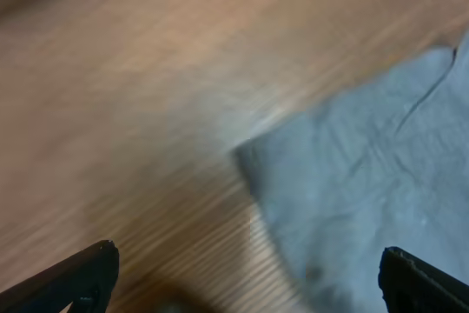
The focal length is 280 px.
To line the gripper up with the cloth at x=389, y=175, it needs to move 9.0 centimetres right.
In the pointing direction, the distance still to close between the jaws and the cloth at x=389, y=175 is 8.7 centimetres.
